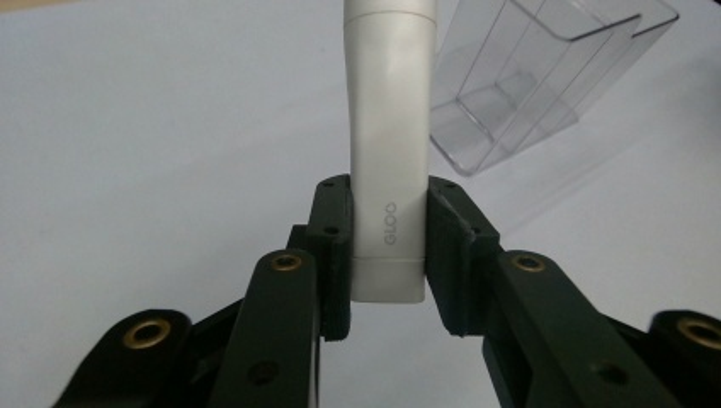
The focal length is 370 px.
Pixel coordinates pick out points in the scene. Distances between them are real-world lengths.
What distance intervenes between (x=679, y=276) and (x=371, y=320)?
19.5cm

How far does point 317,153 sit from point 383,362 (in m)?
0.12

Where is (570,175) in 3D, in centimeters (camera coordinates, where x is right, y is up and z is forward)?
(14.6, 1.9, 25.2)

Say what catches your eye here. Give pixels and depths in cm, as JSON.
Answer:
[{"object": "white tube", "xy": [390, 145], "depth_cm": 8.7}]

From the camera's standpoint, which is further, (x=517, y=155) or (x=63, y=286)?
(x=517, y=155)

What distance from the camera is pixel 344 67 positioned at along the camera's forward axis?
27.1cm

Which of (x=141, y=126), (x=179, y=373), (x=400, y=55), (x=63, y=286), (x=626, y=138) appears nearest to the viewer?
(x=179, y=373)

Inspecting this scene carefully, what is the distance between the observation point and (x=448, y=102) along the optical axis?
22.3 cm

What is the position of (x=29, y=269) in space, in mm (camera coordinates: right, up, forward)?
(-151, -30, 168)

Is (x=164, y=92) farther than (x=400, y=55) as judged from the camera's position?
Yes

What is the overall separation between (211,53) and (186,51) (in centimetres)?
1.7

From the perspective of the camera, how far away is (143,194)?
7.70 inches

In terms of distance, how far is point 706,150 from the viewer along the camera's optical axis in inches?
11.54

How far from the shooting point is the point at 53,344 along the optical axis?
0.15 m

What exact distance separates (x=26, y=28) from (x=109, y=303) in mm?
207

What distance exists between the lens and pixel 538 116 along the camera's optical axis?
20.9 centimetres

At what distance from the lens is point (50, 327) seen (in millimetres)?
158

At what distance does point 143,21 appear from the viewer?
263 mm
